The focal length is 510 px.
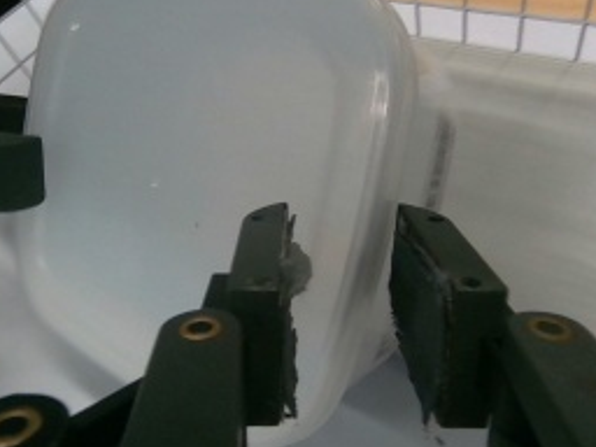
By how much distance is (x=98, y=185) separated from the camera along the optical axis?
0.535ft

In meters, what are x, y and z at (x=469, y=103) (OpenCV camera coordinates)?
(0.080, -0.056, 0.236)

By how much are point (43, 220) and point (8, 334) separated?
8.6cm

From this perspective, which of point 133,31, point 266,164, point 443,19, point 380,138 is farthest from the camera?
point 443,19

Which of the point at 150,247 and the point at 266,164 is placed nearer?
the point at 266,164

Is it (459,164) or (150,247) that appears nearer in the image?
(150,247)

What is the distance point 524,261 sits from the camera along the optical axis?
18.3 cm

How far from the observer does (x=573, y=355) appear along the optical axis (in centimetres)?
6.2

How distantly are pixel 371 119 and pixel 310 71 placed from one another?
0.074ft

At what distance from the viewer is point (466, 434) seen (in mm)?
157

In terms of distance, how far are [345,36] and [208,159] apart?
0.051 metres

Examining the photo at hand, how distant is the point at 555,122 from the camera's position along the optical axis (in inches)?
8.61

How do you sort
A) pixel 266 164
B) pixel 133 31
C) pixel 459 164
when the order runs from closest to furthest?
pixel 266 164
pixel 133 31
pixel 459 164

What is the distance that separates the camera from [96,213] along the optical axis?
16.4 cm

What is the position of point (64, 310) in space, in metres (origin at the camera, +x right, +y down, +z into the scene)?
(-0.079, 0.030, 0.172)

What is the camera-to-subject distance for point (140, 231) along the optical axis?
0.156m

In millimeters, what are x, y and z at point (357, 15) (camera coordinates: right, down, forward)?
(12, -44, 105)

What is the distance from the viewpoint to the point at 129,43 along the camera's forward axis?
0.154 m

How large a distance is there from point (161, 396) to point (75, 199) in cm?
12.9

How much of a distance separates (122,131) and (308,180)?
7.7 cm

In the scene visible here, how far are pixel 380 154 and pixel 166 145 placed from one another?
0.074 meters

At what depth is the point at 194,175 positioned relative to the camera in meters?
0.140

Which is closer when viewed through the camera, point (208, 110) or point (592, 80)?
point (208, 110)
